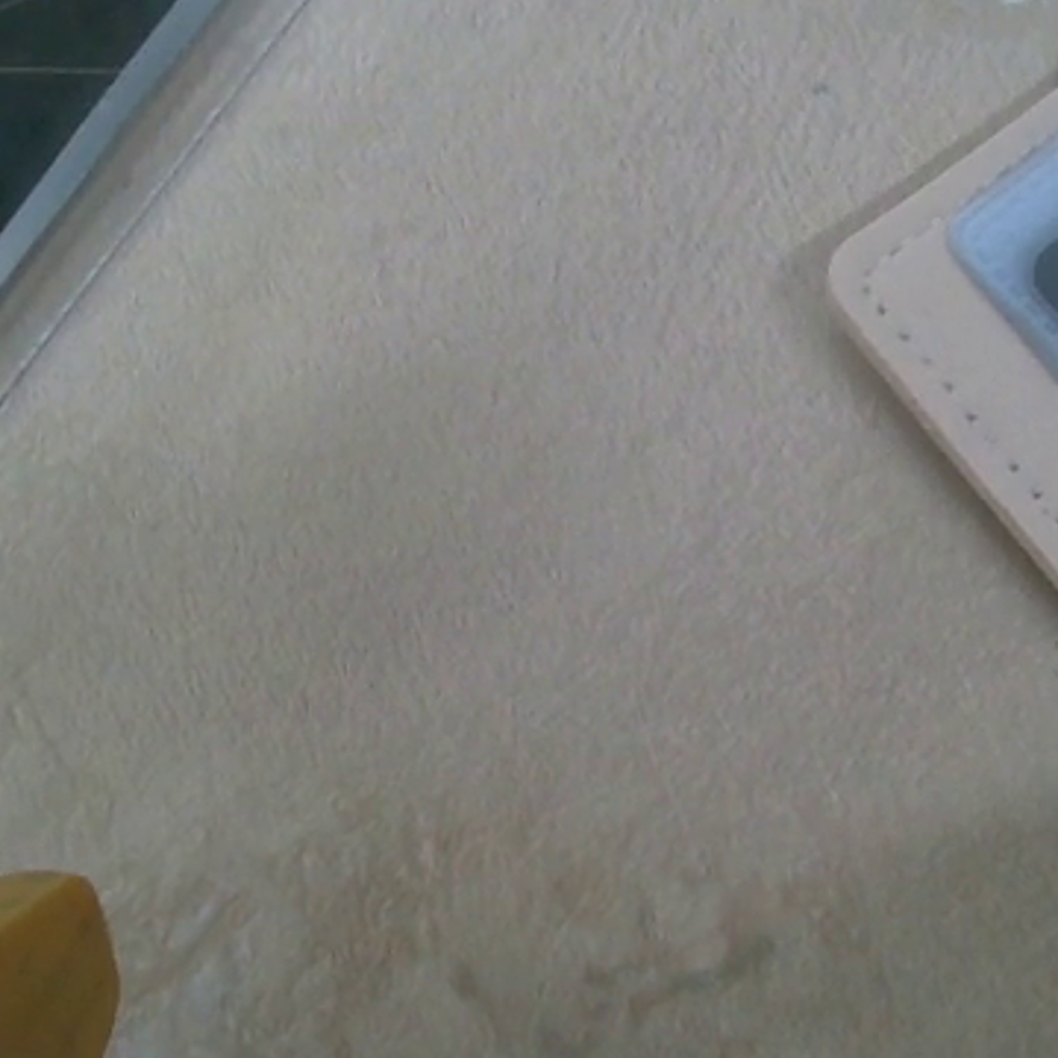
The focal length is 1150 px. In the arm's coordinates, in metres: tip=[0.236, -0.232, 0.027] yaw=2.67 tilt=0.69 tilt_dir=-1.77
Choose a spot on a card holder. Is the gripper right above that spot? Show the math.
Card holder: at (1021, 412)
Going straight down, the gripper lands at: (693, 890)
Gap right in the image ≈ 0.031 m
Gap up in the image ≈ 0.044 m
Image right, in the arm's axes = (cos(yaw), sin(yaw)) = (cos(2.67), sin(2.67)) = (-0.891, 0.454)
Image up, in the arm's axes = (-sin(yaw), cos(yaw)) = (-0.454, -0.891)
Move = gap right × image right + gap up × image up = 0.031 × (-0.891, 0.454) + 0.044 × (-0.454, -0.891) = (-0.048, -0.025) m
New position = tip + move = (0.236, -0.232) + (-0.048, -0.025) = (0.188, -0.257) m
Length of the move = √((-0.048)² + (-0.025)²) = 0.054 m
Lined up (within 0.02 m)? 0.054 ≥ 0.02, so no
